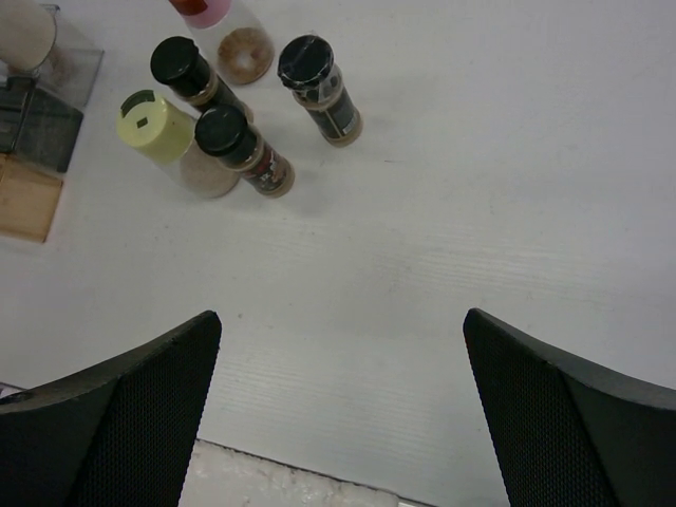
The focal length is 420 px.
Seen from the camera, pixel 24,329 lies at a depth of 43.5 centimeters.
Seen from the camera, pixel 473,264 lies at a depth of 33.6 centimeters.
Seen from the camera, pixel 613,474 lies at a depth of 6.7 centimeters.
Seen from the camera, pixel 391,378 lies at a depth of 33.7 centimeters.
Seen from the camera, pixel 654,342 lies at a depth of 29.6 centimeters.
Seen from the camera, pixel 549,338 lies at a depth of 31.3 centimeters.
